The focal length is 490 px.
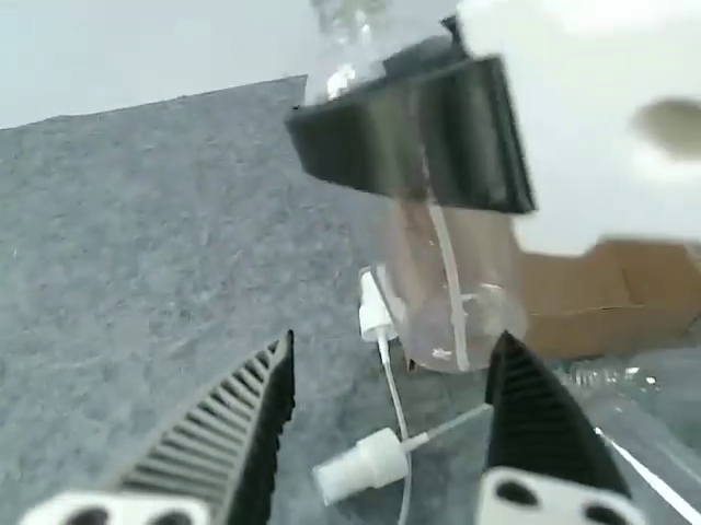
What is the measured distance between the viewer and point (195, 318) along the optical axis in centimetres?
30.4

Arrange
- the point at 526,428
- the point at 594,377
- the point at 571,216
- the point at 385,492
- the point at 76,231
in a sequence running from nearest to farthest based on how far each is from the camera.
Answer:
the point at 571,216 → the point at 526,428 → the point at 385,492 → the point at 594,377 → the point at 76,231

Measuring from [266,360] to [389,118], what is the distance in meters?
0.06

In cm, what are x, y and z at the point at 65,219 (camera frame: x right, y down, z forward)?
(-20.7, -3.5, 36.2)

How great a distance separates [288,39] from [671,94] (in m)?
0.46

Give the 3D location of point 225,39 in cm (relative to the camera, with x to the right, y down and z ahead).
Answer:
(-11.0, -20.2, 44.0)

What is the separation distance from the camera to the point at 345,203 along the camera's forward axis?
36.6cm

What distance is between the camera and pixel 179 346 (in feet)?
0.96

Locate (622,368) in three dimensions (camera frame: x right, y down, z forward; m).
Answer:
(0.150, 0.056, 0.272)

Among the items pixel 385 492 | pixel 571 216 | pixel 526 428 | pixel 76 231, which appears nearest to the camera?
pixel 571 216

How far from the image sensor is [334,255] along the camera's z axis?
334 mm

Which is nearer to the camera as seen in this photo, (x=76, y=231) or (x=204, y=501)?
(x=204, y=501)

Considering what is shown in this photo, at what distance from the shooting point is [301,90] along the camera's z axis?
0.47m

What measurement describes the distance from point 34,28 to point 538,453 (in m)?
0.47

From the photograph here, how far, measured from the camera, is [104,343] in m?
0.29

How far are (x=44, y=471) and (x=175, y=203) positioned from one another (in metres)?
0.20

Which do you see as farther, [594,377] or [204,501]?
[594,377]

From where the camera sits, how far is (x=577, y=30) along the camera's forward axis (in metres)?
0.05

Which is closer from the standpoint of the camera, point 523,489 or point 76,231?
point 523,489

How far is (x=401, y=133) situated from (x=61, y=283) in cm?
31.8

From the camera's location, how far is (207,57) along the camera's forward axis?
44.7cm

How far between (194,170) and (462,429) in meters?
0.28

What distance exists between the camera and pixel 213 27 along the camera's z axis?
0.43 m
